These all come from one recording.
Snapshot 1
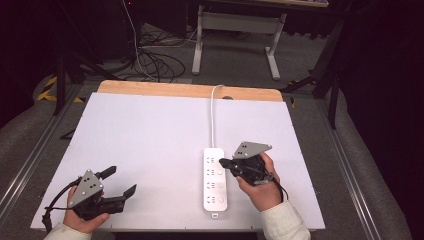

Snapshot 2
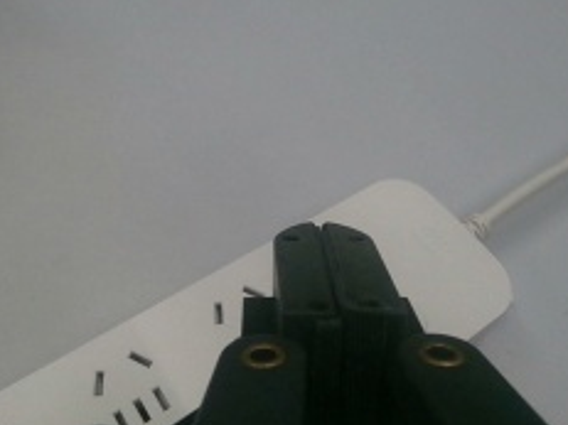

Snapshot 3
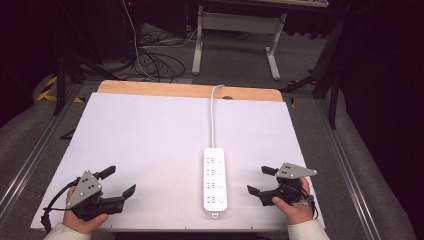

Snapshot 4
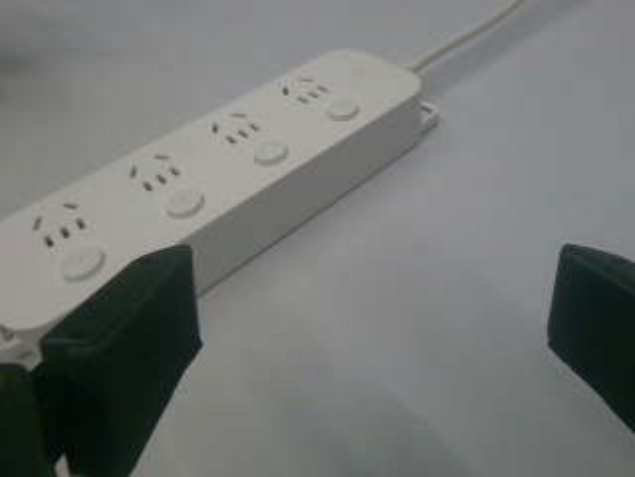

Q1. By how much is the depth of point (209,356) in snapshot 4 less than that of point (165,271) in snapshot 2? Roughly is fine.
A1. 0.05 m

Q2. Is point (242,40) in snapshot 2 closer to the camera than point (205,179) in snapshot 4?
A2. nope

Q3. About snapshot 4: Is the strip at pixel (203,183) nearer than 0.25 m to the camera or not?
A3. yep

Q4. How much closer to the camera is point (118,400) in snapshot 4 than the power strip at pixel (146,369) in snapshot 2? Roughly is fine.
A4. 0.09 m

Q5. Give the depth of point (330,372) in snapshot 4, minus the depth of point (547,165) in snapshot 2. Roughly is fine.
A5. -0.12 m

